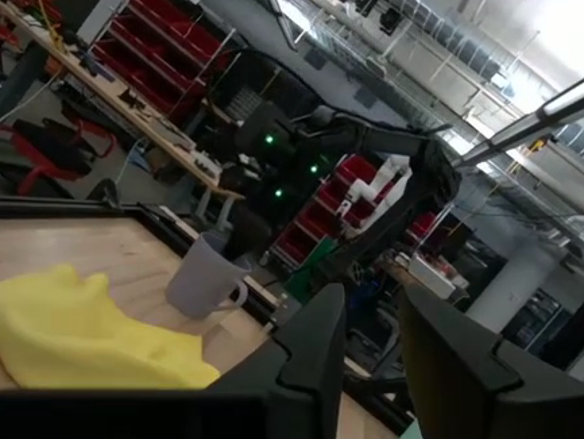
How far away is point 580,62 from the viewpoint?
9.287 ft

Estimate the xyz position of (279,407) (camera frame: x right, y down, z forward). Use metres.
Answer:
(-0.001, 0.016, 0.037)

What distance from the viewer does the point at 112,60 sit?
3.96 meters

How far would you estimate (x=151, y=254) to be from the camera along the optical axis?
71.7 cm

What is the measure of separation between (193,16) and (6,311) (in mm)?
4305

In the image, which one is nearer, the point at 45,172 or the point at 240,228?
the point at 240,228

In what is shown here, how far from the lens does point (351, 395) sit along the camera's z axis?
753mm

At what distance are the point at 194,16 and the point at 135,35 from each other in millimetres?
568

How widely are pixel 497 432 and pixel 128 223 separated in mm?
777

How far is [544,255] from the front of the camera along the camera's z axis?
426.2 centimetres

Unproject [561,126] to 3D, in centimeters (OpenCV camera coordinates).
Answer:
(172.4, -59.7, 264.3)

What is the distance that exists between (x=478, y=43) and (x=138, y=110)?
101.85 inches

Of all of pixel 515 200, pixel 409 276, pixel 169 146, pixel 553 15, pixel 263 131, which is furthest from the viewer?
pixel 515 200

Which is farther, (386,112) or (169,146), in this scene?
(386,112)

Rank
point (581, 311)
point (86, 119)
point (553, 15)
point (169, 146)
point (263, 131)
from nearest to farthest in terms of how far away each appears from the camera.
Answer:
point (263, 131) < point (581, 311) < point (169, 146) < point (553, 15) < point (86, 119)

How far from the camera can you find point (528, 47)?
3.13 m

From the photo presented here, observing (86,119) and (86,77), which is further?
(86,119)

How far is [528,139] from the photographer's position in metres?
3.11

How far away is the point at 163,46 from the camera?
13.030 ft

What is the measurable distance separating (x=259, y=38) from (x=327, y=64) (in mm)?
757

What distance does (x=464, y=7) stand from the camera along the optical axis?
10.898ft

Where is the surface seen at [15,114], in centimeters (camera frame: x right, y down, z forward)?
(-164.4, -62.7, 277.7)

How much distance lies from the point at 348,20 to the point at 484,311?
3.19 meters
